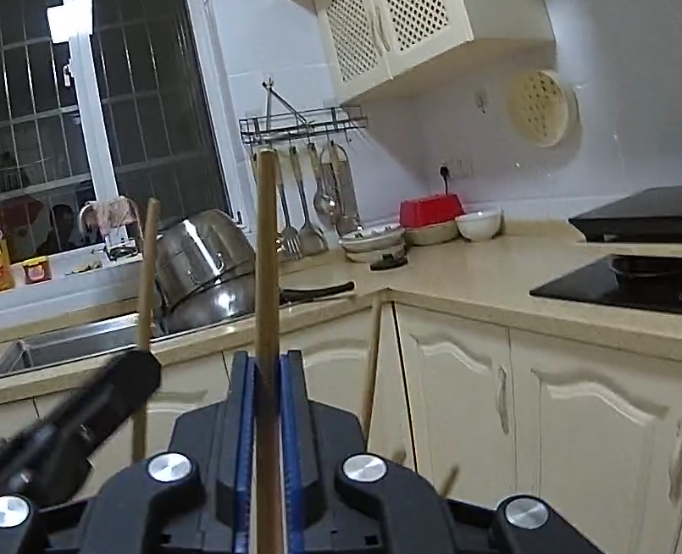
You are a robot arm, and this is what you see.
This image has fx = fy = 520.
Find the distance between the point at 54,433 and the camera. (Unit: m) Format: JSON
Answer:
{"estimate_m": 0.134}
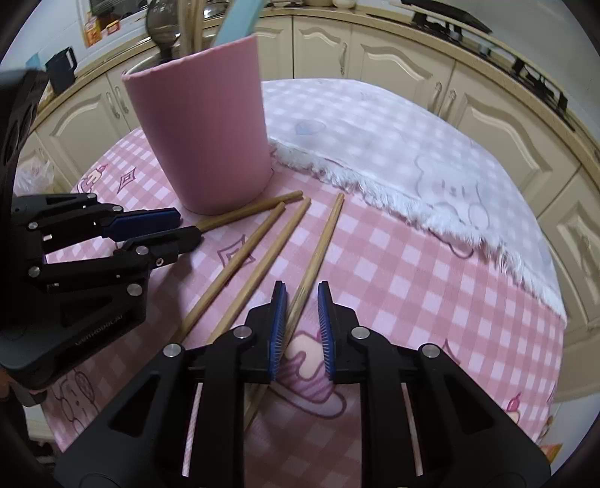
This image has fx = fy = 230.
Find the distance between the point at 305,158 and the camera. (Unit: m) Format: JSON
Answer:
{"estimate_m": 0.182}
